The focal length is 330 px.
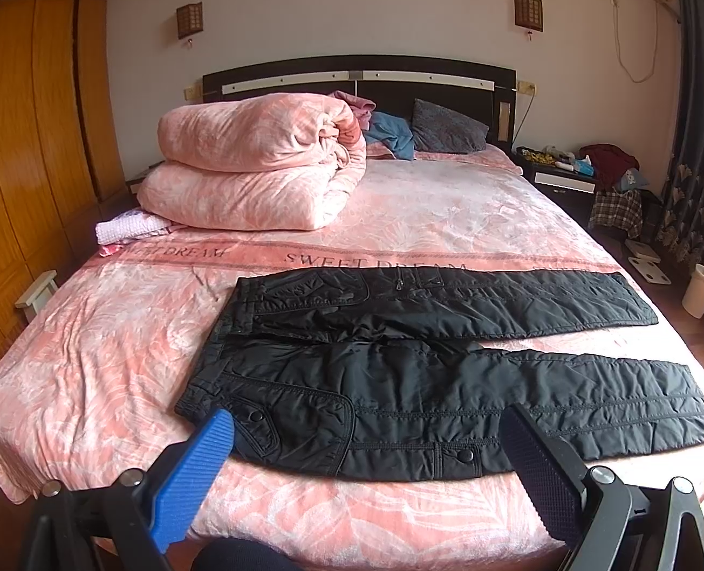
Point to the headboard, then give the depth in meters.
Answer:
(361, 77), 1.704 meters

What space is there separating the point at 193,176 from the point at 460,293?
811 millimetres

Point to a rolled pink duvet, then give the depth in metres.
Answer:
(253, 172), 0.854 metres

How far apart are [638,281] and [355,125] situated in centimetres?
187.4

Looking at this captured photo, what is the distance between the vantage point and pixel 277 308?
575 mm

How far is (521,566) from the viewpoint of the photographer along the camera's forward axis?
0.275 m

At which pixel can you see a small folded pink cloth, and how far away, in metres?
(129, 228), 0.883 metres

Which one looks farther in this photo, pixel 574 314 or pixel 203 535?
pixel 574 314

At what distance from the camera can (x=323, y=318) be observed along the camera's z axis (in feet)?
1.743

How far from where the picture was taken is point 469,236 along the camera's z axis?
843mm

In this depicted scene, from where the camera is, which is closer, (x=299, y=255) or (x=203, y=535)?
(x=203, y=535)

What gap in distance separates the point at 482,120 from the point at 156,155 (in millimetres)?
2237

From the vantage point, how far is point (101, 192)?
71.48 inches

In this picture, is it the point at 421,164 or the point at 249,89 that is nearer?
the point at 421,164

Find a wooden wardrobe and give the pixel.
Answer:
(0, 161)

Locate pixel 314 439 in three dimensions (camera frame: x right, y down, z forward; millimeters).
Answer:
(-47, 186, 369)

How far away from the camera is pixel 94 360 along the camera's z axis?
48.7 centimetres

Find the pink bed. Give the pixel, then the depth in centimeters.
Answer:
[97, 355], 49.7 centimeters

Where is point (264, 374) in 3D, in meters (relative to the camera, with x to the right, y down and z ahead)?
(-0.129, 0.127, 0.460)

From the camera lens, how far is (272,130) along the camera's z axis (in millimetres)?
779

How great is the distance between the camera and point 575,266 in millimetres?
731

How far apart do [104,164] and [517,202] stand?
2.607 meters
